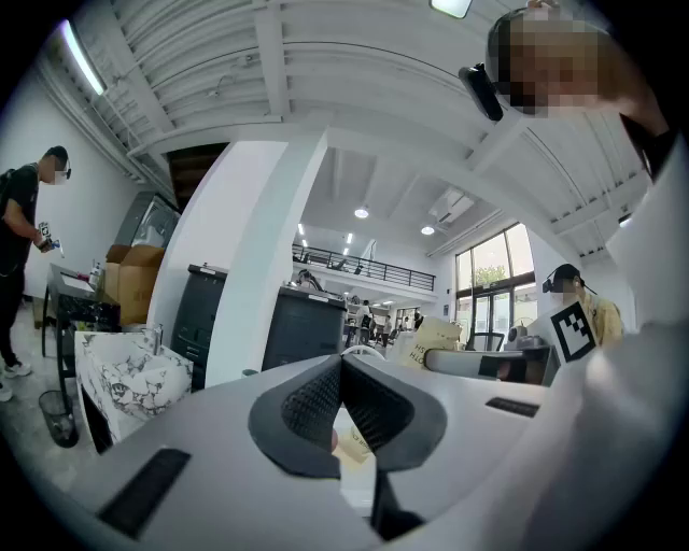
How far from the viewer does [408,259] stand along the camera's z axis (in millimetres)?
6819

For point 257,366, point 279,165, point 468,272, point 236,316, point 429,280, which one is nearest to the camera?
point 236,316

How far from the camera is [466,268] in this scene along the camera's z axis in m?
5.493

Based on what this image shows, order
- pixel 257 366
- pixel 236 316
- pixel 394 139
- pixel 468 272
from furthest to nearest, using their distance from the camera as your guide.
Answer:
pixel 468 272, pixel 394 139, pixel 257 366, pixel 236 316

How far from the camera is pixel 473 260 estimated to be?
17.176 ft

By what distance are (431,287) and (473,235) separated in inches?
110.06

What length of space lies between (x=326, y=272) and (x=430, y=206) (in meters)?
4.796

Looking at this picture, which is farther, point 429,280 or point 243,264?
point 429,280

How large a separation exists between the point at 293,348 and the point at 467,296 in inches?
258.73

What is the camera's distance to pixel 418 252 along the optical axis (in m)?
6.894

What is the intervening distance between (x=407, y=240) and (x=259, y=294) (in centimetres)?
705.5

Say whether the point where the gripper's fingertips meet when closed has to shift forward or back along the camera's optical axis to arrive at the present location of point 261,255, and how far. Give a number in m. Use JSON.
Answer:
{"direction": "forward", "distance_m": 0.641}

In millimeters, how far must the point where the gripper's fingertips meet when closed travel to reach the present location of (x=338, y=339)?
1058

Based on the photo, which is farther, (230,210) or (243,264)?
(230,210)

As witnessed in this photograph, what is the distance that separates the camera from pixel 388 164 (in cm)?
448.0

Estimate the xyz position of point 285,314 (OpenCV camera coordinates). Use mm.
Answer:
(-356, 247, 989)

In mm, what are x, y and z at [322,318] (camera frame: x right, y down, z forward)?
(-131, 281, 1063)

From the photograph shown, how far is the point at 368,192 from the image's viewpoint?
5580mm

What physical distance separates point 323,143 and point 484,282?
20.746 ft

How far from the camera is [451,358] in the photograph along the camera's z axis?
140 mm

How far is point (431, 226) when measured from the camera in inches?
233.10

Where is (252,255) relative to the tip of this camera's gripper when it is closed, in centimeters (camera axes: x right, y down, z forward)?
(-45.1, -15.5, 63.5)

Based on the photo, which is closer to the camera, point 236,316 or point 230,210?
point 236,316

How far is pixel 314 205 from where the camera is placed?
610.6cm

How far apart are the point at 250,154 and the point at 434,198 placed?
578.2 centimetres

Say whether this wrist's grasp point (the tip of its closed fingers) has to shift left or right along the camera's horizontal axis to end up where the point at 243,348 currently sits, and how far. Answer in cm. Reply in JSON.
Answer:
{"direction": "left", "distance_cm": 45.8}

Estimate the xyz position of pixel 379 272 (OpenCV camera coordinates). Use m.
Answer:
(1.585, -0.136, 6.787)
